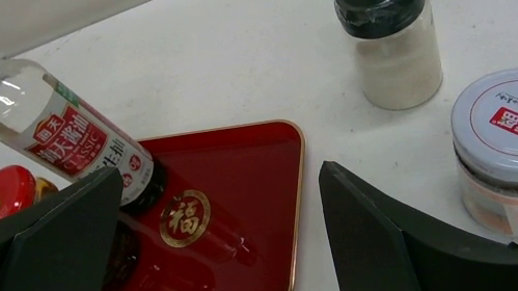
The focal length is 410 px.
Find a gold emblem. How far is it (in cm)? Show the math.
Pixel: (186, 214)
Edge pixels: (185, 190), (185, 245)
Size in pixels = 245 − 190 = 55 px
True size ≈ 5.3 cm
Depth = focal length × true size / size in pixels = 410 × 5.3 / 55 = 39.5 cm
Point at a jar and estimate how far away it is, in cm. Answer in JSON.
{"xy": [507, 118], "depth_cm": 20.0}
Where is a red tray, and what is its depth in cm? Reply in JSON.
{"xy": [218, 236], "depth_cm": 34.8}
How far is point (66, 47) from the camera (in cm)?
69.5
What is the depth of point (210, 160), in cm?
40.0
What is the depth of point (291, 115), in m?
0.387
